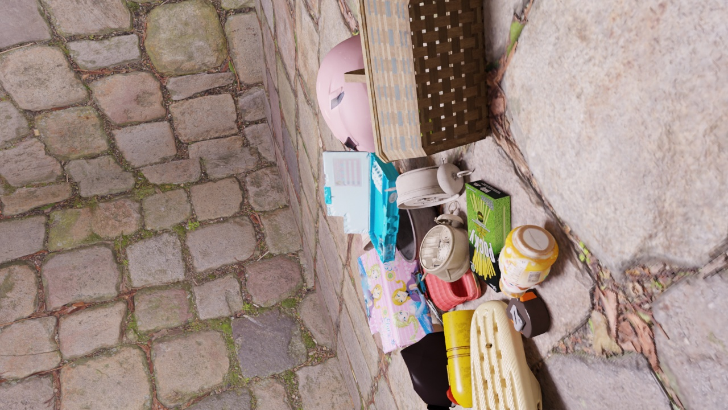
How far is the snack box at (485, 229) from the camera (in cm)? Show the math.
Endpoints: (487, 182), (492, 288)
Real size ≈ 15.7 cm
Apparent size = √((492 - 487)² + (288 - 182)²) = 106 px
Focal length ≈ 520 px
Depth = focal length · real size / apparent size = 520 · 15.7 / 106 = 77.0 cm
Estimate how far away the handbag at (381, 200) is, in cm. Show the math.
Endpoints: (384, 162), (383, 261)
Real size ≈ 22.1 cm
Apparent size = √((384 - 383)² + (261 - 162)²) = 99 px
Depth = focal length · real size / apparent size = 520 · 22.1 / 99 = 116.1 cm
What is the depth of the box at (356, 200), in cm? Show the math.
Endpoints: (378, 157), (381, 262)
Real size ≈ 20.4 cm
Apparent size = √((381 - 378)² + (262 - 157)²) = 105 px
Depth = focal length · real size / apparent size = 520 · 20.4 / 105 = 101.0 cm
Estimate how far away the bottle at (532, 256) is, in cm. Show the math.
Endpoints: (519, 226), (519, 297)
Real size ≈ 9.0 cm
Apparent size = 297 - 226 = 71 px
Depth = focal length · real size / apparent size = 520 · 9.0 / 71 = 65.9 cm
